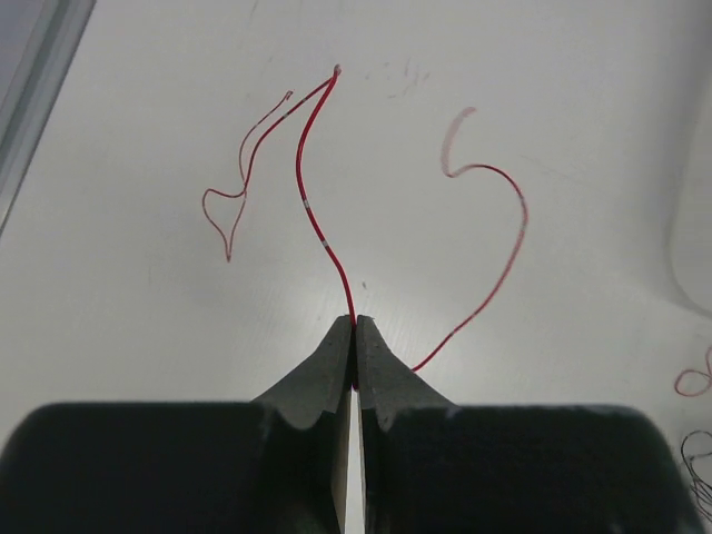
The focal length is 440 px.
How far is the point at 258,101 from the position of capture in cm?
38.7

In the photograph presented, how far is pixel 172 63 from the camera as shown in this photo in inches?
14.86

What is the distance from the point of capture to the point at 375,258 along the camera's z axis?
40.2 cm

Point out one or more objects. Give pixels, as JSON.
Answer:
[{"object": "red cable", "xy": [299, 167]}]

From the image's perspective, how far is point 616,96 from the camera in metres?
0.441

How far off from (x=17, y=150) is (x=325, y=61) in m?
0.281

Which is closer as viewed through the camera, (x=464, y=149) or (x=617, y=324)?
(x=464, y=149)

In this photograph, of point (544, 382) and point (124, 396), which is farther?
point (544, 382)

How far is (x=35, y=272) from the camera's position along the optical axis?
1.188 ft

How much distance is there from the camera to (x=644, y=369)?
0.450 metres

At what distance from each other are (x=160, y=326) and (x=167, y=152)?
0.154 meters

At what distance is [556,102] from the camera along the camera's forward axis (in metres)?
0.430

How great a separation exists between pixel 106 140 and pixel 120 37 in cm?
9.5

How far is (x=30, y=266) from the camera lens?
362mm

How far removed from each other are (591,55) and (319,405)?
524mm

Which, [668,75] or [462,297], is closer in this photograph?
[462,297]

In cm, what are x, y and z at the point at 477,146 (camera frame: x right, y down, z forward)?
(13.3, -13.6, 41.7)

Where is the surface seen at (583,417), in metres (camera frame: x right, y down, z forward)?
(0.017, 0.009, 0.029)
